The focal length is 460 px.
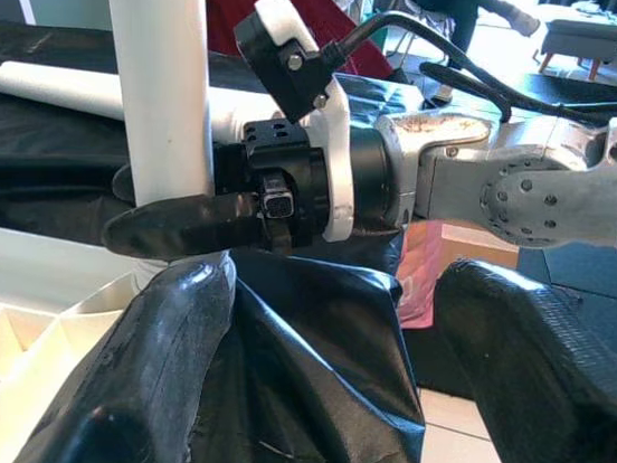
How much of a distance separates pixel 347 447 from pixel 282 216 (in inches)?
3.95

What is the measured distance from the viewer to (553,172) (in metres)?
0.20

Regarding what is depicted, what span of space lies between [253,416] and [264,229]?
0.08 metres

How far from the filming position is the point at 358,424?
0.625ft

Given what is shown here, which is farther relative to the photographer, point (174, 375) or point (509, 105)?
point (509, 105)

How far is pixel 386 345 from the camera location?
22.8 centimetres

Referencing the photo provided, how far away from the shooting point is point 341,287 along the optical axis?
25.7cm

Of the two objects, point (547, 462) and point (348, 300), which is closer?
point (547, 462)

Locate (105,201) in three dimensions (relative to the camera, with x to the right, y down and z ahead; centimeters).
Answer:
(-13.4, -2.0, 29.7)

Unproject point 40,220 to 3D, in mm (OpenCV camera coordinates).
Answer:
(-168, -7, 280)

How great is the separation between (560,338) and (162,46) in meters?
0.17

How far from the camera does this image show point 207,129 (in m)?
0.20

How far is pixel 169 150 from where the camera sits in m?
0.19

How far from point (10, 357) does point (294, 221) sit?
13.5cm

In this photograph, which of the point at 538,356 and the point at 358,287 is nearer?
the point at 538,356

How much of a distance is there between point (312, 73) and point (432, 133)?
0.227 feet

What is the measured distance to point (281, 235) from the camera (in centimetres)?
20.7

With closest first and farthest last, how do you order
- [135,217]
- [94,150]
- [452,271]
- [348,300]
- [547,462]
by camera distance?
[547,462]
[452,271]
[135,217]
[348,300]
[94,150]

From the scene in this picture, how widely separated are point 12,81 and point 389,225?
14.61 inches

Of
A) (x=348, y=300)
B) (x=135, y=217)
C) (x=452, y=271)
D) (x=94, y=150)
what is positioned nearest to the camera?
(x=452, y=271)

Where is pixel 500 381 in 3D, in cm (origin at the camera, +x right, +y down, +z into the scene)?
(3.3, 2.6, 7.7)

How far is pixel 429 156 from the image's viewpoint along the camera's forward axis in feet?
0.71

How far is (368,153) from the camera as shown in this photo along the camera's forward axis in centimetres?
22.0
